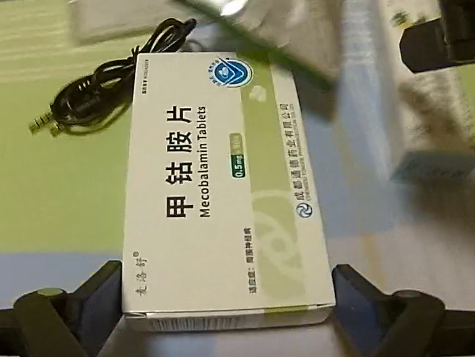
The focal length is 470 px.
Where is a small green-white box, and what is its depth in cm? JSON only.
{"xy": [226, 247], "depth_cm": 15.5}
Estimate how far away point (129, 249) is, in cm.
15.2
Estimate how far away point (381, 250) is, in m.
0.19
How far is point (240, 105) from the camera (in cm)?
18.8
